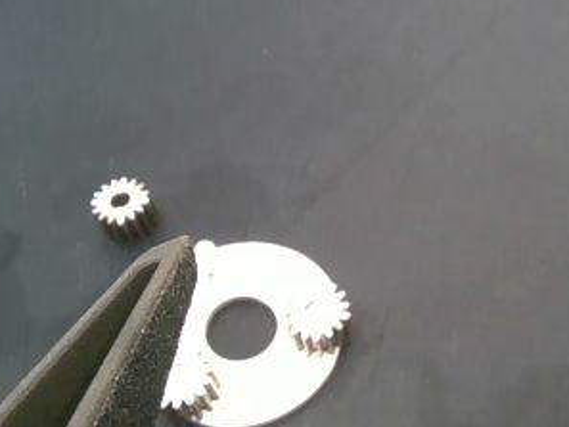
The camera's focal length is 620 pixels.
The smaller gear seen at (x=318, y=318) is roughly 4 cm across.
